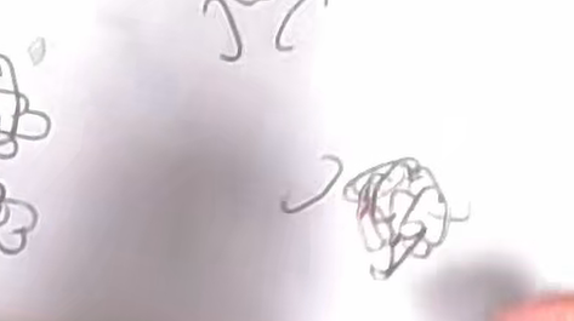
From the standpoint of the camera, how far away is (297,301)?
0.420 meters

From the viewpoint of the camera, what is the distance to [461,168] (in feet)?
1.421

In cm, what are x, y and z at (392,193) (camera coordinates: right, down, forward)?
(5.0, 1.5, 43.0)

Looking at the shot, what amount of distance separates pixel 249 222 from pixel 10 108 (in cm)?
12.9

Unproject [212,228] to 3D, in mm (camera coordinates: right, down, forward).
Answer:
(-35, 32, 420)

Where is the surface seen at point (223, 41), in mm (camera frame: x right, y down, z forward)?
(-31, -59, 433)

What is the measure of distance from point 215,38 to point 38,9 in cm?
8.9

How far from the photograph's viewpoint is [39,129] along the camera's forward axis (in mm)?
423

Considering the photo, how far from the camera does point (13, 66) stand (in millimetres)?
424

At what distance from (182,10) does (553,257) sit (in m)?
0.216

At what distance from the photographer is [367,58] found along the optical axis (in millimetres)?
437

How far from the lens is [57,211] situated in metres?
0.419

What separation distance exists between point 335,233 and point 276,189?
3.5 cm

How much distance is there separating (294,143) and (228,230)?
53mm

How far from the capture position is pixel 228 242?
1.379ft

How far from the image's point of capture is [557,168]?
1.440 feet

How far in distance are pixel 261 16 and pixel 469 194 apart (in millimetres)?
133

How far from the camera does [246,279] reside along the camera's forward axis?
418 mm
